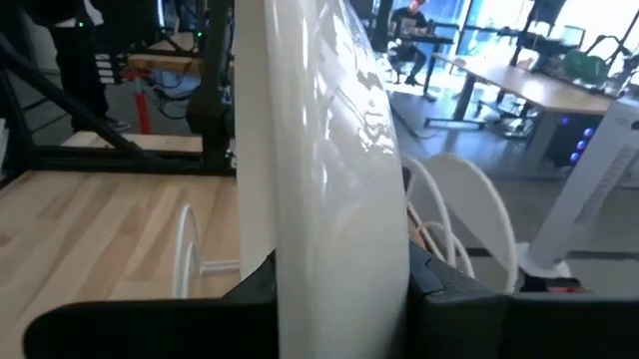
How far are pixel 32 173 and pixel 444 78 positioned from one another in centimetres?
385.7

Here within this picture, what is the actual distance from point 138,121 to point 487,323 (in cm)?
231.0

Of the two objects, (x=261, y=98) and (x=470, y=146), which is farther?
(x=470, y=146)

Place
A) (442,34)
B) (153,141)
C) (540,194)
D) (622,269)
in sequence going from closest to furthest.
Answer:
(153,141), (622,269), (540,194), (442,34)

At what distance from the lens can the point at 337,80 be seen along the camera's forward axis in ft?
0.228

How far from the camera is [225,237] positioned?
52.6 centimetres

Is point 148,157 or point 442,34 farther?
point 442,34

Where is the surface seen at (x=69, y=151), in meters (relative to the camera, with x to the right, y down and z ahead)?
(-0.522, -0.053, 0.677)

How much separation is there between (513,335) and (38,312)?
1.692 ft

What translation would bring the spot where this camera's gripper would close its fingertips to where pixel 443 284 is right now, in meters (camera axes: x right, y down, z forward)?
(0.014, 0.003, -0.046)

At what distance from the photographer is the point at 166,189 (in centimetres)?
62.7

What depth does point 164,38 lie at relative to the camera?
1973mm

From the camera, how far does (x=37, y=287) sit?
0.411 m

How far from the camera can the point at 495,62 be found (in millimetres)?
3385

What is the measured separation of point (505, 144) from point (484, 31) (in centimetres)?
124.8

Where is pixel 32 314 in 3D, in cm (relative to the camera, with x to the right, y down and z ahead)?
(-33.6, 16.3, 37.9)

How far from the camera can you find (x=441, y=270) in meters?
0.069

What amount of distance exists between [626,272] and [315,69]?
2454mm

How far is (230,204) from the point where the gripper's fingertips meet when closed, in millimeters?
527

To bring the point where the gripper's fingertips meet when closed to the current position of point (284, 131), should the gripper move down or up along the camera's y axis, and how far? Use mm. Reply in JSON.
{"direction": "up", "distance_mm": 27}

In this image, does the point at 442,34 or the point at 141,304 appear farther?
the point at 442,34

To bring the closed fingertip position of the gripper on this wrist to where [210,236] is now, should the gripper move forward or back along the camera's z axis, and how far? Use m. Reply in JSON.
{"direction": "forward", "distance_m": 0.416}

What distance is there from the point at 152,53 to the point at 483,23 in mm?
3328

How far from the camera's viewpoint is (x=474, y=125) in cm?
358.6

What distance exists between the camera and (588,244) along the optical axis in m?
1.942

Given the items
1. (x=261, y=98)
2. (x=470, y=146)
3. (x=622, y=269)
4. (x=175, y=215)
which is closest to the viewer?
(x=261, y=98)

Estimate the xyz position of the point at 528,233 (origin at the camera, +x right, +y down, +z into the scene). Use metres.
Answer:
(1.312, 0.356, 1.994)
